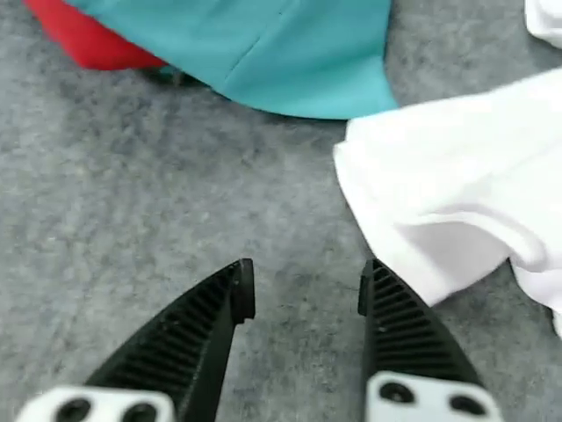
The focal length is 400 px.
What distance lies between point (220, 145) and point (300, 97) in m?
0.041

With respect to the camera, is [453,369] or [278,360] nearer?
[453,369]

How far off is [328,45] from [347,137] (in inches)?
1.57

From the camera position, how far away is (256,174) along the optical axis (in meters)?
0.170

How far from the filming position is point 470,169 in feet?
0.564

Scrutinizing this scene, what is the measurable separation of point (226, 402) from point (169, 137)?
0.354 feet

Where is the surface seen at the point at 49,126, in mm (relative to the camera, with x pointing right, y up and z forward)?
(-94, 34, 170)

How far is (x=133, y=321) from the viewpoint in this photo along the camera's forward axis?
0.154 m

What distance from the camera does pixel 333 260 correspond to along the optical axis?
0.537ft

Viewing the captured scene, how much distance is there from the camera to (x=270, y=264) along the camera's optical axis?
0.162m

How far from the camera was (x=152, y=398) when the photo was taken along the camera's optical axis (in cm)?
7.3

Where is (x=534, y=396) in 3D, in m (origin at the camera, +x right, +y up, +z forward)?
(0.103, -0.074, 0.155)

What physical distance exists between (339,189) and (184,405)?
0.115m

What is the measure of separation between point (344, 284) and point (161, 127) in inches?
3.99

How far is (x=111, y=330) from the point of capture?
0.153 metres

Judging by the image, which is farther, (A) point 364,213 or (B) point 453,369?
(A) point 364,213

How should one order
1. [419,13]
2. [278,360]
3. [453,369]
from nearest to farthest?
[453,369] → [278,360] → [419,13]

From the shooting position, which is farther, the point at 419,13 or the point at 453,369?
the point at 419,13

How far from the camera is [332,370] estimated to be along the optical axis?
15.4cm

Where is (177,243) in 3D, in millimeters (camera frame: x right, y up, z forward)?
(-38, -15, 162)

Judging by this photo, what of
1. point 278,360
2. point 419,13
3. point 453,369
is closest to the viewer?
point 453,369

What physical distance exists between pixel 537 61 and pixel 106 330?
0.743 feet

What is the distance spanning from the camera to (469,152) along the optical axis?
0.176 metres
